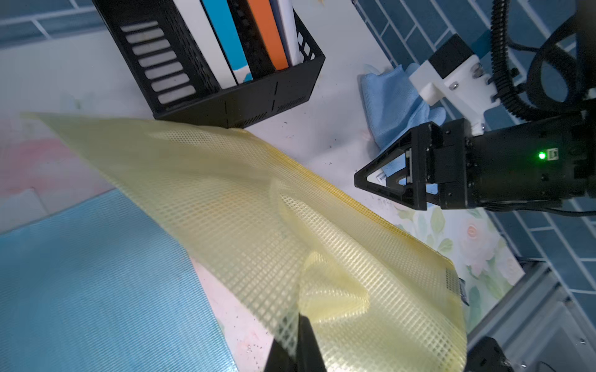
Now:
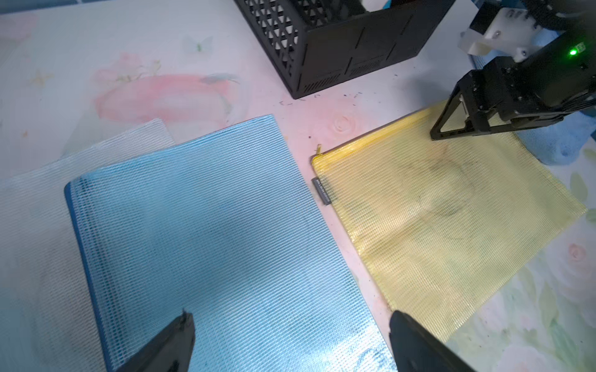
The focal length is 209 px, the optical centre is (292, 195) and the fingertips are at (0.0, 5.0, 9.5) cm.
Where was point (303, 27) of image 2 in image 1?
[151, 113]
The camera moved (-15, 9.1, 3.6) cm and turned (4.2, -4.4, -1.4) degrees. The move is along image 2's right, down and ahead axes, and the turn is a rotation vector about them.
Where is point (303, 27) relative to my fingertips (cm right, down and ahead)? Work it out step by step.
Same point in image 1: (151, 113)
Lens distortion: small
Corrected for the turn = (151, 113) rotated by (-4.2, 4.4, 1.4) degrees = (178, 131)
Shift in x = 178 - 303 = -125 px
Pixels from centre = 178 - 292 = -114 px
Depth = (focal length * move right - pixels from centre * move ahead) / shift = (209 * (-15) - (-114) * 3.6) / (-125) = (-3135 - (-410.4)) / (-125) = -2724.6 / (-125) = 21.8 cm
Right of the camera ~ 1.1 cm
Down from the camera ~ -16.5 cm
Offset = (right, down, depth) - fingertips = (1.1, -16.5, 21.8) - (0.0, 5.0, 9.5) = (1.1, -21.5, 12.3) cm
Between the fingers? no
